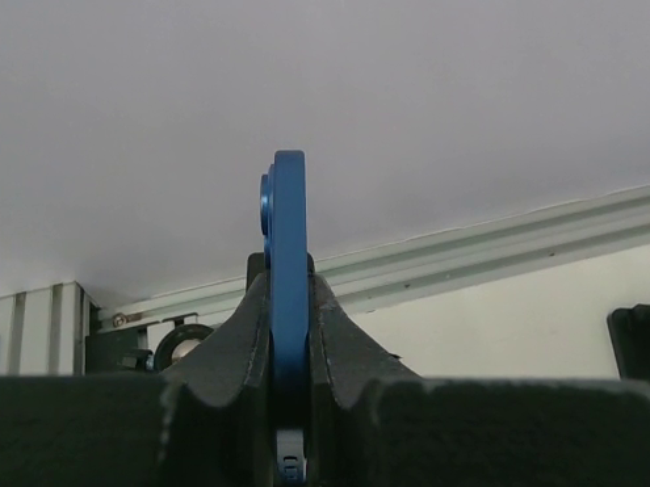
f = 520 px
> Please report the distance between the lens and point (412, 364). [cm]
I'd say 36.6 cm.
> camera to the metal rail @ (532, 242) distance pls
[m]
Around 0.433 m.
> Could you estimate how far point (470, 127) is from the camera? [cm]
36.2 cm.
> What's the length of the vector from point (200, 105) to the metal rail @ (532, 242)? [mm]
Around 292 mm.
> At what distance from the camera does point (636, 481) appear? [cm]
3.1 cm.
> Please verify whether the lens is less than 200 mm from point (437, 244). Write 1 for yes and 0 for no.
0
